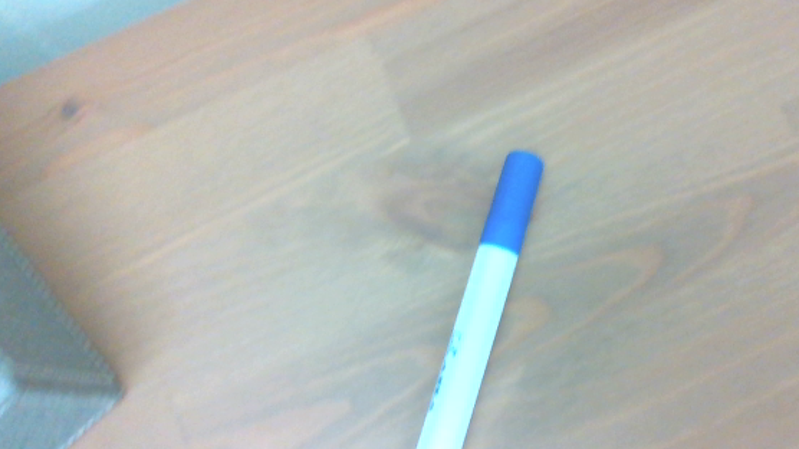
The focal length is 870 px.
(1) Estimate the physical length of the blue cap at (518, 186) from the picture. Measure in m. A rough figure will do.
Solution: 0.04m end to end.
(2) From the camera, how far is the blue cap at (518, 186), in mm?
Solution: Roughly 318mm from the viewpoint.
